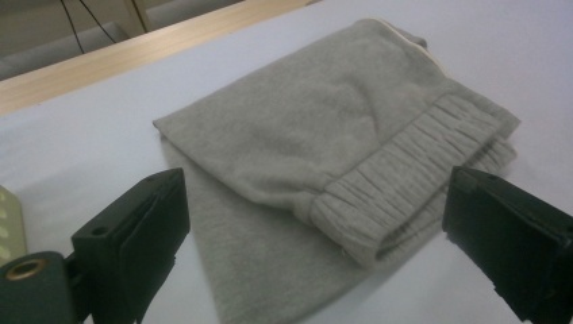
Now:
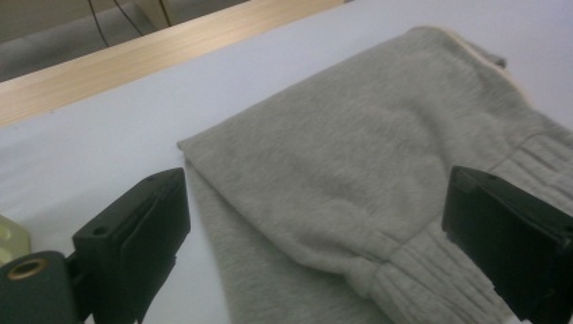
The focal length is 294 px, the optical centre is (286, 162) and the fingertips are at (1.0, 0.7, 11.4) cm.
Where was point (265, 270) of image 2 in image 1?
[228, 214]
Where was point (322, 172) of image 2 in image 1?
[276, 136]
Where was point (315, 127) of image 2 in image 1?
[272, 102]
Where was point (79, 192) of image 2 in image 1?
[65, 167]
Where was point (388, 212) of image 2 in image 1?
[329, 161]
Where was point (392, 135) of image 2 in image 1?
[335, 104]
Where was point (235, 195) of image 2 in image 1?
[202, 156]
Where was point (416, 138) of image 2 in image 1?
[354, 104]
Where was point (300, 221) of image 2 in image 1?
[256, 172]
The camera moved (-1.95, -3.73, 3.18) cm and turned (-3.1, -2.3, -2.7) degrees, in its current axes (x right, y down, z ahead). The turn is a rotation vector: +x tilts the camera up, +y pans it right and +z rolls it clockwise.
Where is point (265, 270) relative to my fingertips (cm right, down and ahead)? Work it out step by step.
Same point in image 1: (228, 214)
Lens distortion: small
Without the rotation = (228, 214) rotated by (3.1, 2.3, 2.7) degrees = (239, 195)
Parallax in y = 195 − 270 = -75 px
Pixels from centre = 195 − 162 = 33 px
Depth = (focal length × move down − pixels from centre × move ahead) ÷ parallax = (294 × (-3.73) − 33 × 3.18) ÷ (-75) = (-1096.62 − 104.94) ÷ (-75) = -1201.56 ÷ (-75) = 16.0 cm
Right of the camera = (x − centre x) × depth ÷ focal length = (265 − 286) × 16.0 ÷ 294 = -1.1 cm
Down from the camera = (y − centre y) × depth ÷ focal length = (270 − 162) × 16.0 ÷ 294 = 5.9 cm
Offset = (right, down, depth) − fingertips = (-1.1, 5.9, 16.0) − (1.0, 0.7, 11.4) = (-2.1, 5.2, 4.6) cm
Between the fingers? no
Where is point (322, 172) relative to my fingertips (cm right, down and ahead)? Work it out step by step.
Same point in image 1: (276, 136)
Lens distortion: small
Without the rotation = (276, 136) rotated by (3.1, 2.3, 2.7) degrees = (289, 120)
Parallax in y = 120 − 172 = -52 px
Pixels from centre = 120 − 162 = -42 px
Depth = (focal length × move down − pixels from centre × move ahead) ÷ parallax = (294 × (-3.73) − (-42) × 3.18) ÷ (-52) = (-1096.62 − (-133.56)) ÷ (-52) = -963.06 ÷ (-52) = 18.5 cm
Right of the camera = (x − centre x) × depth ÷ focal length = (322 − 286) × 18.5 ÷ 294 = 2.3 cm
Down from the camera = (y − centre y) × depth ÷ focal length = (172 − 162) × 18.5 ÷ 294 = 0.6 cm
Offset = (right, down, depth) − fingertips = (2.3, 0.6, 18.5) − (1.0, 0.7, 11.4) = (1.3, -0.1, 7.1) cm
Between the fingers? no
